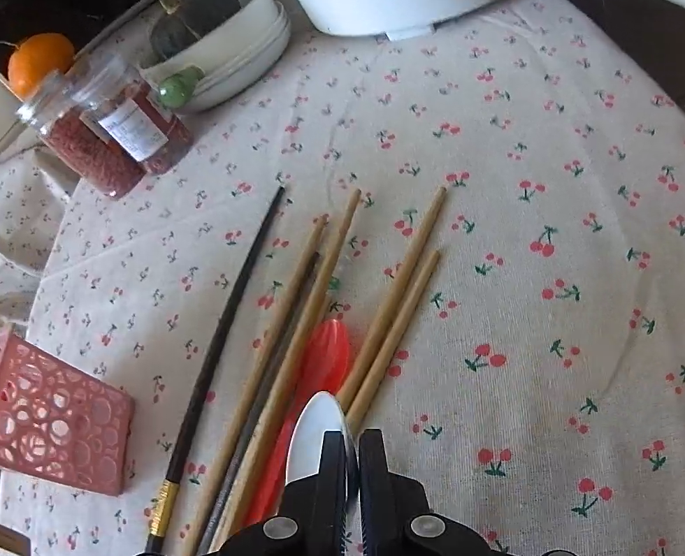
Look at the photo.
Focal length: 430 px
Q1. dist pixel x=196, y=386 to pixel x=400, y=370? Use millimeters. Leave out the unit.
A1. 115

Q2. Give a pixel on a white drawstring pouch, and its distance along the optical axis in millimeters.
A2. not visible

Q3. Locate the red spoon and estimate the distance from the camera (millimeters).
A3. x=321, y=360, 195 mm

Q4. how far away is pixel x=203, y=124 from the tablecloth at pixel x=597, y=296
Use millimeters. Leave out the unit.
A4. 371

